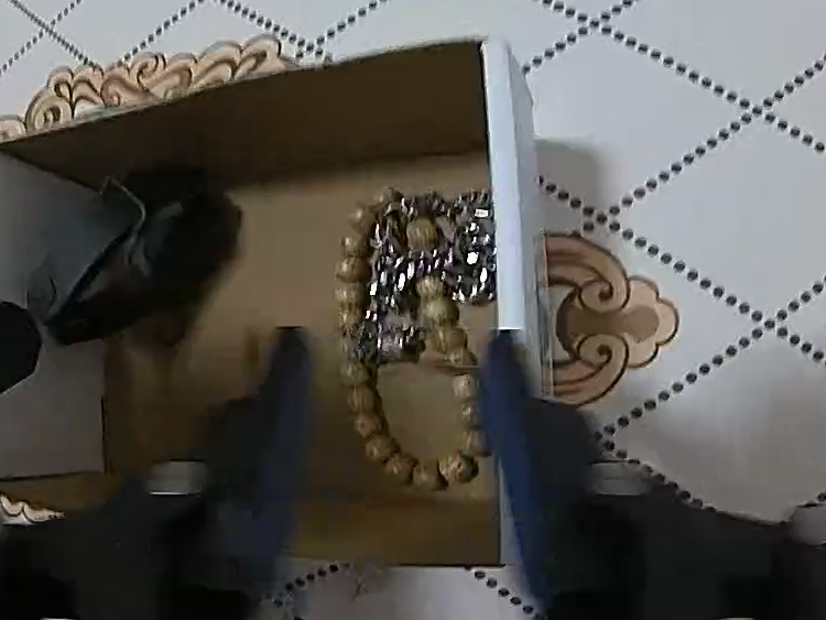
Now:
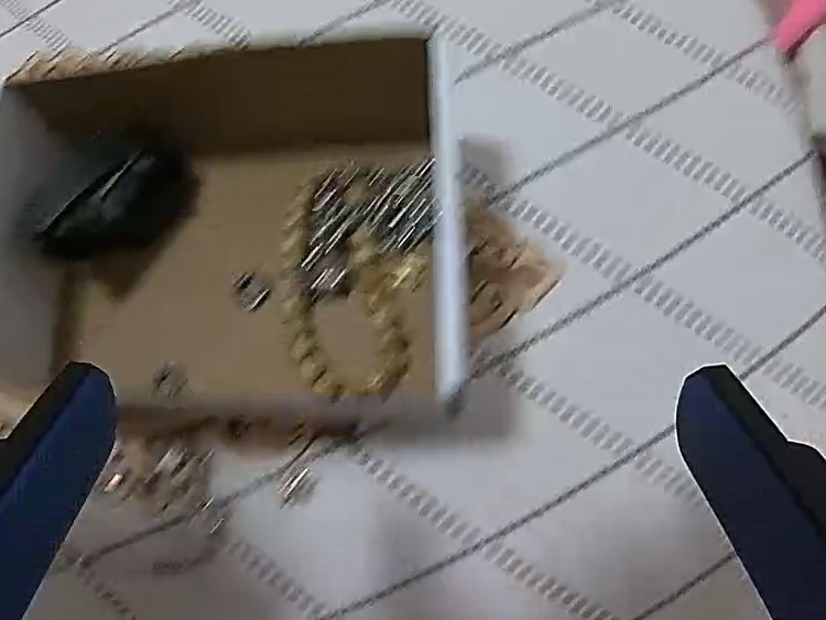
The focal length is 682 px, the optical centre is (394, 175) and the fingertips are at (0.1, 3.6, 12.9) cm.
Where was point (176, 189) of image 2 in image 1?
[214, 231]
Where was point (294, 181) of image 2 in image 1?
[347, 214]
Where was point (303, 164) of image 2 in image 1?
[357, 191]
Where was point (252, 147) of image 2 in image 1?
[297, 171]
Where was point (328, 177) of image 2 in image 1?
[386, 209]
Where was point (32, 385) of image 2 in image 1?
[85, 481]
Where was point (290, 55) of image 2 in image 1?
[316, 75]
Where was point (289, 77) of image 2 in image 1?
[324, 95]
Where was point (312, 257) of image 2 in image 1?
[371, 313]
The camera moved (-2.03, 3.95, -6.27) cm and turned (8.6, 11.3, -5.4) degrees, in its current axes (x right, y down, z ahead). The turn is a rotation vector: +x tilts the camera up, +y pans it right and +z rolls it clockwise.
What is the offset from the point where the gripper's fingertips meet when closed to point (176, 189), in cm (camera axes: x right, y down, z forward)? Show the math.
In image 1: (214, 231)
Lens distortion: small
With the camera's turn undone = (214, 231) rotated by (-8.6, -11.3, 5.4) degrees = (44, 319)
Shift in x = 44 - 176 = -132 px
Pixels from centre = 44 - 394 = -350 px
Depth = (focal length * move right - pixels from centre * move ahead) / shift = (682 * (-2.03) - (-350) * (-6.27)) / (-132) = (-1384.46 - 2194.5) / (-132) = -3578.96 / (-132) = 27.1 cm
Right of the camera: about -9.0 cm
Down from the camera: about 0.6 cm
From the fingertips = (right, down, depth) - fingertips = (-9.0, 0.6, 27.1) - (0.1, 3.6, 12.9) = (-9.1, -3.0, 14.2) cm
Between the fingers? no
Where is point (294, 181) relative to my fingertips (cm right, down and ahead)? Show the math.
In image 1: (347, 214)
Lens distortion: small
With the camera's turn undone = (347, 214) rotated by (-8.6, -11.3, 5.4) degrees = (197, 310)
Shift in y = 310 - 181 = 129 px
Pixels from centre = 310 - 175 = 135 px
Depth = (focal length * move down - pixels from centre * move ahead) / shift = (682 * 3.95 - 135 * (-6.27)) / 129 = (2693.9 - (-846.45)) / 129 = 3540.35 / 129 = 27.4 cm
Right of the camera = (x - centre x) * depth / focal length = (294 - 394) * 27.4 / 682 = -4.0 cm
Down from the camera = (y - centre y) * depth / focal length = (181 - 175) * 27.4 / 682 = 0.2 cm
From the fingertips = (right, down, depth) - fingertips = (-4.0, 0.2, 27.4) - (0.1, 3.6, 12.9) = (-4.1, -3.4, 14.5) cm
Between the fingers? no
